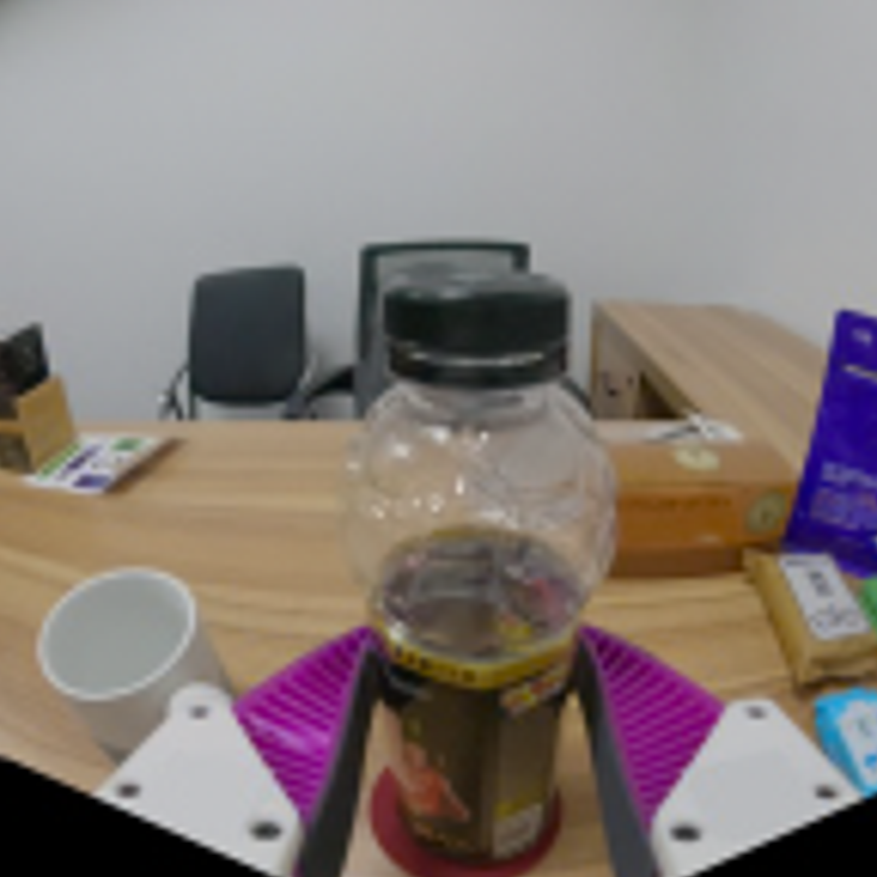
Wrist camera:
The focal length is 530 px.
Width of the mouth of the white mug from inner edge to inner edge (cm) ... 8.4
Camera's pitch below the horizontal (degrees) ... 26
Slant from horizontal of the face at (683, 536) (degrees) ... 86
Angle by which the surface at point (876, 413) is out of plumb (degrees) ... 10
